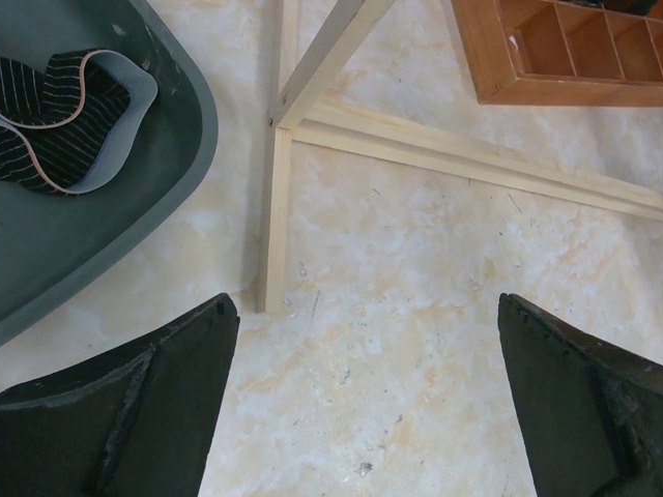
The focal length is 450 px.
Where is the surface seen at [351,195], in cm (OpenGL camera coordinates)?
(1.6, 4.2, -35.0)

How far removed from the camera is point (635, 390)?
0.07 metres

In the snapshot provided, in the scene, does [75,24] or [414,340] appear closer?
[75,24]

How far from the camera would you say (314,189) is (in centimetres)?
33.8

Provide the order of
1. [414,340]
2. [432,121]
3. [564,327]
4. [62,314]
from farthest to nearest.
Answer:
[432,121] > [414,340] > [62,314] > [564,327]

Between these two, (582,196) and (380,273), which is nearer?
(380,273)

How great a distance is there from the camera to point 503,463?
1.165ft

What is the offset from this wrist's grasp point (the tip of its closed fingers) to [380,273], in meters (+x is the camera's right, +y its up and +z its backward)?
(0.027, 0.000, -0.197)

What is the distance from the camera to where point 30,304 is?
202mm

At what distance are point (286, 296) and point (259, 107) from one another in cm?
14.0

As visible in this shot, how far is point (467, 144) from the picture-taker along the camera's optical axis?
13.45 inches

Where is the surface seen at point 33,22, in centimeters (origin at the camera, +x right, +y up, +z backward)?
(-17.8, 13.6, -28.0)

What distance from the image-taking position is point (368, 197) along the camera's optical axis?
35.5cm

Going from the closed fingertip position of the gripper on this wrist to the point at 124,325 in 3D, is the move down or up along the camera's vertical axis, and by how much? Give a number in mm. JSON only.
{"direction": "down", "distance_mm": 26}

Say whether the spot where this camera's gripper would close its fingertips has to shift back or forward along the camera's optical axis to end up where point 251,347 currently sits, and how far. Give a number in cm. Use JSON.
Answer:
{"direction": "forward", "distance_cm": 14.9}

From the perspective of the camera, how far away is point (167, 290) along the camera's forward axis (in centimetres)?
28.5

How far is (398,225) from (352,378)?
0.12 meters

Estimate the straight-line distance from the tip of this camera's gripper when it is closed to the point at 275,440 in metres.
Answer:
0.18

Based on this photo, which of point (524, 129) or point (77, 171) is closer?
point (77, 171)

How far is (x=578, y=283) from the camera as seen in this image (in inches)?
17.03

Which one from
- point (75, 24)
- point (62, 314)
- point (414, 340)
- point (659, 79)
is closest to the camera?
point (62, 314)

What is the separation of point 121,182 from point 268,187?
0.09 metres

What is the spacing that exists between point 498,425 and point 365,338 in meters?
0.14

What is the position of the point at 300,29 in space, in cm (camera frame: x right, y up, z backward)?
(-2.4, 17.6, -36.1)

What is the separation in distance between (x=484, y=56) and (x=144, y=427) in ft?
1.40

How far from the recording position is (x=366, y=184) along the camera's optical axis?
1.170 feet

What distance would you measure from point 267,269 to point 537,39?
1.248 feet
